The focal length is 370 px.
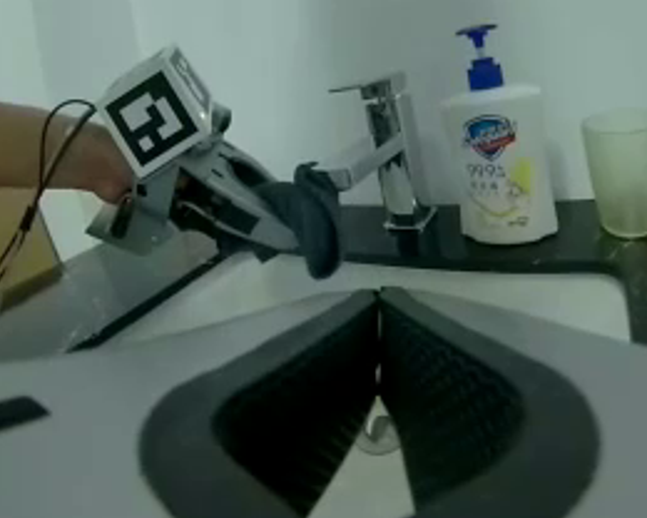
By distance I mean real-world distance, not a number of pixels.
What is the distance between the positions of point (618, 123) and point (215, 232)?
381mm

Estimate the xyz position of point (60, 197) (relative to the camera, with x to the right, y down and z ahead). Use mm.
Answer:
(-523, -83, 689)

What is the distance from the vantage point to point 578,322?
0.26 metres

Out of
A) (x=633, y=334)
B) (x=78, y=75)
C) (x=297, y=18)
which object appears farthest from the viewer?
(x=78, y=75)

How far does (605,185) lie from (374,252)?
0.786ft

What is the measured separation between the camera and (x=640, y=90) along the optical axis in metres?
0.28

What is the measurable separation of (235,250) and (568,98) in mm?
371

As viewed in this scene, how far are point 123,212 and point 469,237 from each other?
326 millimetres

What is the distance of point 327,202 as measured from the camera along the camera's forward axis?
322mm

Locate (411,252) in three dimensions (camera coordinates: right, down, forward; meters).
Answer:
(0.090, -0.004, 0.391)

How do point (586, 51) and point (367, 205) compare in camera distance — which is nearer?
point (586, 51)

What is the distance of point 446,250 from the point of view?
373 mm

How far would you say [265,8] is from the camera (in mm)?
452

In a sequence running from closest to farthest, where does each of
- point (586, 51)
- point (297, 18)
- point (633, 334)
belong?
point (633, 334) < point (586, 51) < point (297, 18)

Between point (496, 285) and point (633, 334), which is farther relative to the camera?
point (496, 285)

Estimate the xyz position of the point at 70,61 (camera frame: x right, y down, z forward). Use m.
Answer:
(-0.477, -0.315, 0.561)

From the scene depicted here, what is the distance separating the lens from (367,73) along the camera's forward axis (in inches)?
16.91

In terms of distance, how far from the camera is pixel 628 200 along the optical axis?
0.26 m

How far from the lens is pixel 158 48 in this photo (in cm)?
61.9

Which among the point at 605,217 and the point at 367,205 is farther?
the point at 367,205

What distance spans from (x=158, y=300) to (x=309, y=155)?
28.4 centimetres

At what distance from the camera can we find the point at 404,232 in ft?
1.41

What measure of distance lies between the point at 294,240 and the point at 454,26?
291 millimetres
